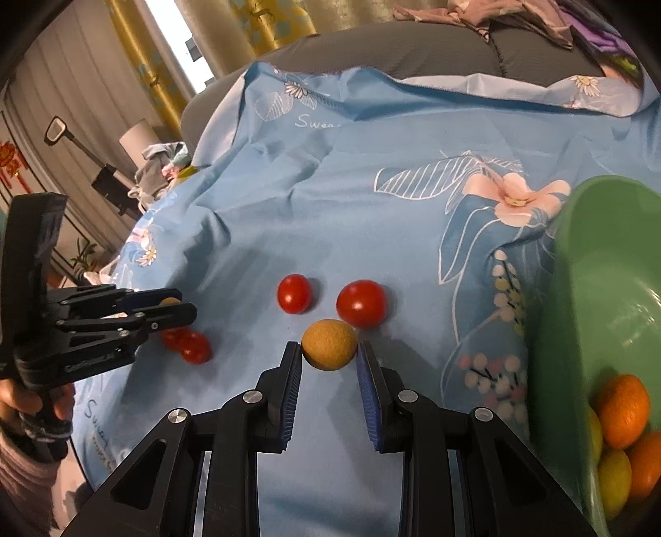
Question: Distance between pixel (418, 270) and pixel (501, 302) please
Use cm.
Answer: Around 7.4 centimeters.

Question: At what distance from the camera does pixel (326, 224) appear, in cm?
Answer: Around 23.1 centimeters.

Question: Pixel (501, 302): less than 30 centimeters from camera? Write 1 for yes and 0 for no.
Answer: 1

